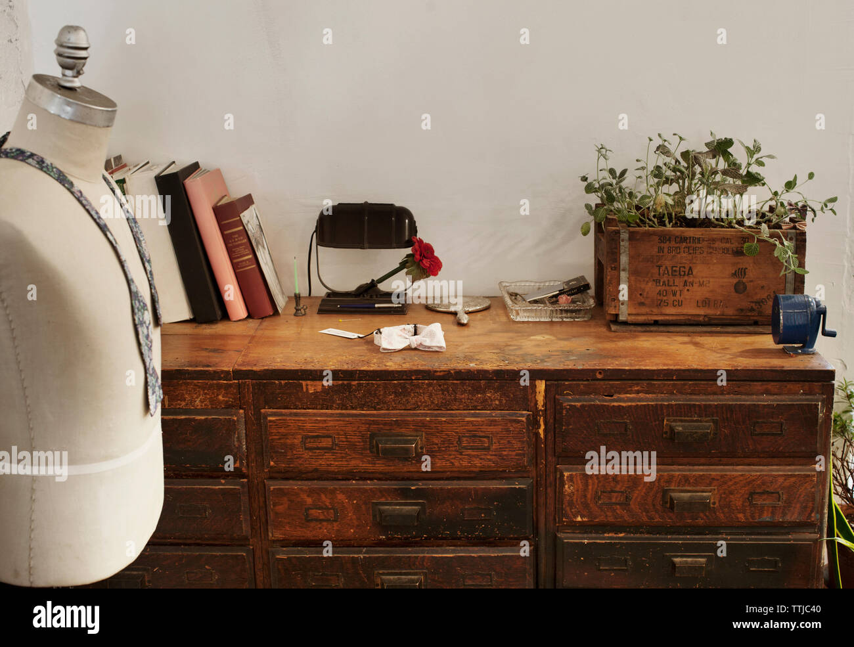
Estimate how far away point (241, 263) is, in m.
2.107
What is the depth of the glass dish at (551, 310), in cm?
212.7
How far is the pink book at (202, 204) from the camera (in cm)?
208.0
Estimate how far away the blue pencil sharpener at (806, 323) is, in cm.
183.7
